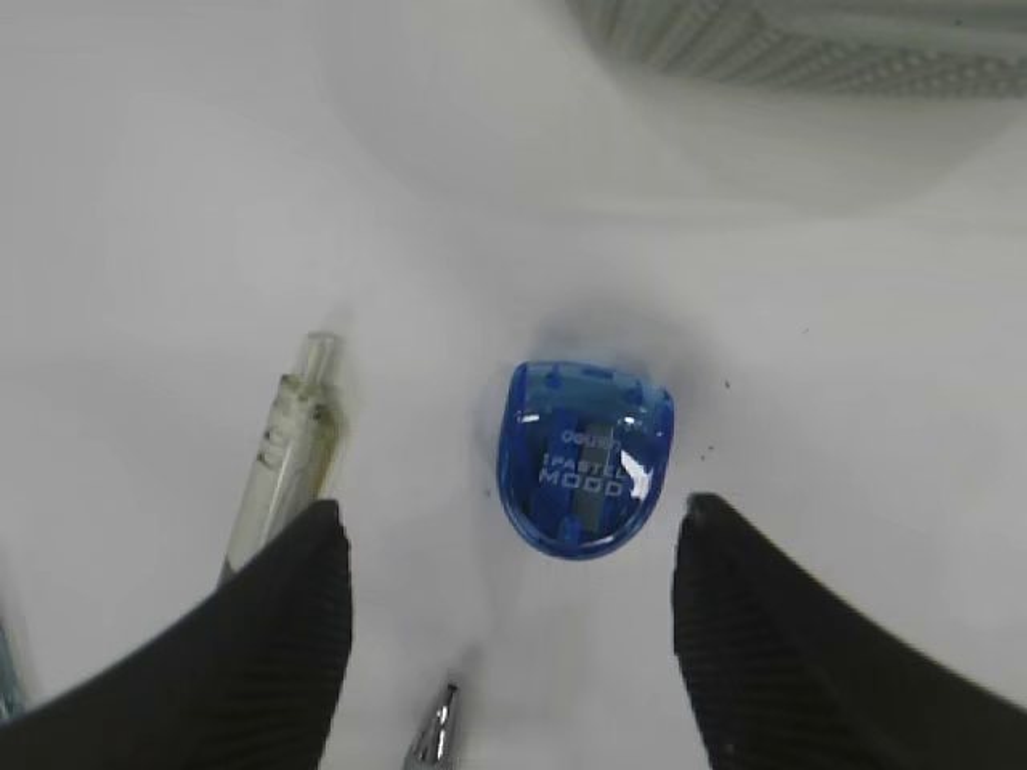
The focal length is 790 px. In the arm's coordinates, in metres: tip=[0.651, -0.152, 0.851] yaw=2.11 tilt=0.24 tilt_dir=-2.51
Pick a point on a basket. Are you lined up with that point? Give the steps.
Basket: pixel (803, 39)
Going straight down, the gripper lands at: (509, 434)
Error right in the image ≈ 0.039 m
Error up in the image ≈ 0.070 m
Image right, in the arm's axes = (cos(yaw), sin(yaw)) = (cos(2.11), sin(2.11)) = (-0.513, 0.858)
Image up, in the arm's axes = (-sin(yaw), cos(yaw)) = (-0.858, -0.513)
Move = error right × image right + error up × image up = 0.039 × (-0.513, 0.858) + 0.070 × (-0.858, -0.513) = (-0.080, -0.002) m
New position = tip + move = (0.651, -0.152) + (-0.080, -0.002) = (0.571, -0.154) m
Length of the move = √((-0.080)² + (-0.002)²) = 0.080 m
Lined up (within 0.02 m)? 0.080 ≥ 0.02, so no
